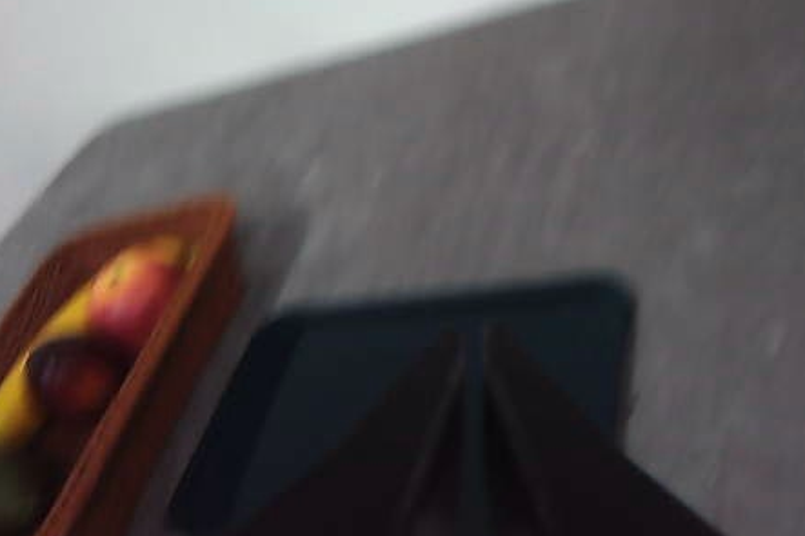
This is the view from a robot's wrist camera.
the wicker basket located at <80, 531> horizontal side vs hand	left
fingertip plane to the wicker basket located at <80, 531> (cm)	24.4
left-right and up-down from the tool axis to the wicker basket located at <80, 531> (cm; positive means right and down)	[-21.4, 28.5]
